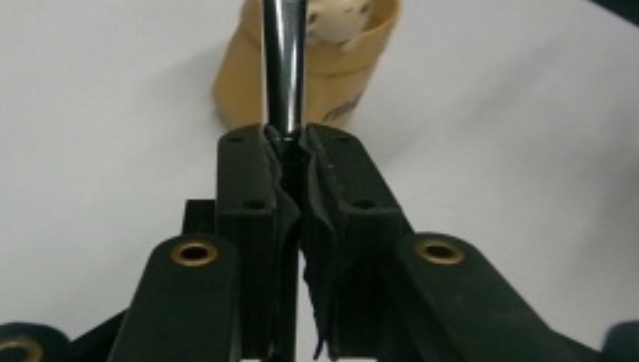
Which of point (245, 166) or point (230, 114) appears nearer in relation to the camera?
point (245, 166)

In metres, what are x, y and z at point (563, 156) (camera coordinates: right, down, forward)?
(0.149, -0.015, 0.355)

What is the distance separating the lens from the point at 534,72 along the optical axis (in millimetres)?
406

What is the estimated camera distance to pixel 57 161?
9.82 inches

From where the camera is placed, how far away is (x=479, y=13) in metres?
0.44

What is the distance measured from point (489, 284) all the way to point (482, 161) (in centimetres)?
27.5

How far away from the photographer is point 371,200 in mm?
81

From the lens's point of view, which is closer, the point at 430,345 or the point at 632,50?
the point at 430,345

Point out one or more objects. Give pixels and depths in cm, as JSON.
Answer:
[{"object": "brush", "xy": [287, 20], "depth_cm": 9.3}]

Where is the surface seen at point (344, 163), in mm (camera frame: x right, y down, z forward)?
(4, -3, 91)

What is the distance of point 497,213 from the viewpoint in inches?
12.19

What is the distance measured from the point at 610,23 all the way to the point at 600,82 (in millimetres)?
94

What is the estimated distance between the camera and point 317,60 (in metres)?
0.24

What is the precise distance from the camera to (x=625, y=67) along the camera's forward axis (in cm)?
44.2

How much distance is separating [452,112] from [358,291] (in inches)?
11.37

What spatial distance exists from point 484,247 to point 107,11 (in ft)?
0.86

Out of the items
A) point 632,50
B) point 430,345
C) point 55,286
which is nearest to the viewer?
point 430,345

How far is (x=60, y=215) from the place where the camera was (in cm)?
23.2
